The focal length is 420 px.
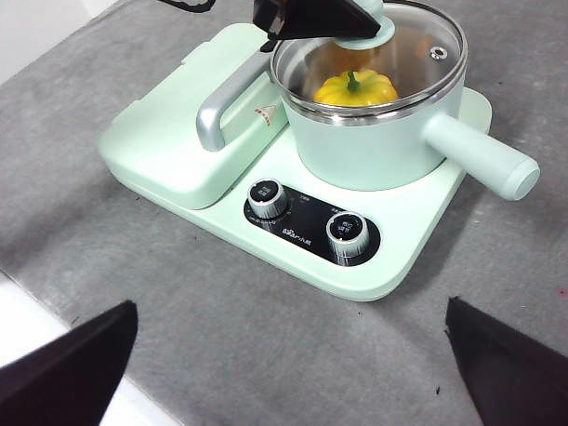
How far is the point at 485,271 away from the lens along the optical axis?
36.2 cm

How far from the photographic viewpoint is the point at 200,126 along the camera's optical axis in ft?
1.275

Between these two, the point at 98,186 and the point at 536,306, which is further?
the point at 98,186

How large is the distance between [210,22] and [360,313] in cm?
60.4

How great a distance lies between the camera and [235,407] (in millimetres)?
341

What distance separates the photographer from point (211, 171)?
39.4 cm

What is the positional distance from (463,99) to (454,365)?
0.249 meters

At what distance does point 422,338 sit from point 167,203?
10.69 inches

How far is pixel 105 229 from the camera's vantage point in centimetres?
49.7

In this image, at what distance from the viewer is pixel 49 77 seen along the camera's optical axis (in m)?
0.751

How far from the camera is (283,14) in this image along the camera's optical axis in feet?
1.054

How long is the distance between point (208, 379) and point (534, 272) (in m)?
0.290

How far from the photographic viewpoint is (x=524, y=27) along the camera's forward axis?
21.46 inches

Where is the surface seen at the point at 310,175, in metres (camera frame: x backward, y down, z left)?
(-0.403, -0.036, -0.026)

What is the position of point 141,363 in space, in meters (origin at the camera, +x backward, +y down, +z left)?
(-0.384, 0.136, 0.129)

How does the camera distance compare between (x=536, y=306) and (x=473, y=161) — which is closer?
(x=473, y=161)

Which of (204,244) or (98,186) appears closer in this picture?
(204,244)

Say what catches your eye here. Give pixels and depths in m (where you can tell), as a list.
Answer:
- lid [423, 46]
- pumpkin [357, 88]: 0.381 m
- small steamer [376, 149]: 0.330 m
- grey table [266, 344]: 0.367 m
